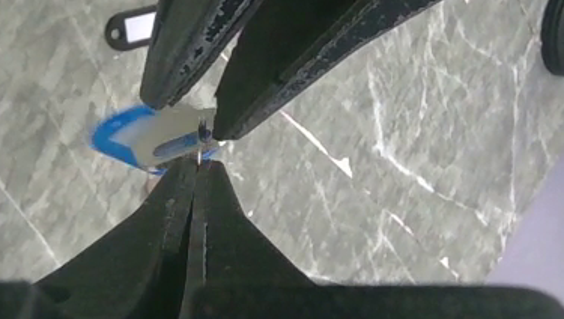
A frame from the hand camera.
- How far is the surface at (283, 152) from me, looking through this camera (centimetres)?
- 46.5 centimetres
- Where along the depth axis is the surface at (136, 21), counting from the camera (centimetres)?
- 35.3 centimetres
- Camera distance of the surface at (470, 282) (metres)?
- 0.691 metres
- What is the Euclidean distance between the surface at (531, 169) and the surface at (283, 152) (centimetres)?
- 35.1 centimetres
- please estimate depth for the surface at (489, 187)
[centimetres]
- 66.2 centimetres
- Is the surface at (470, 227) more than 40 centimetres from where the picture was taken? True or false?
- true
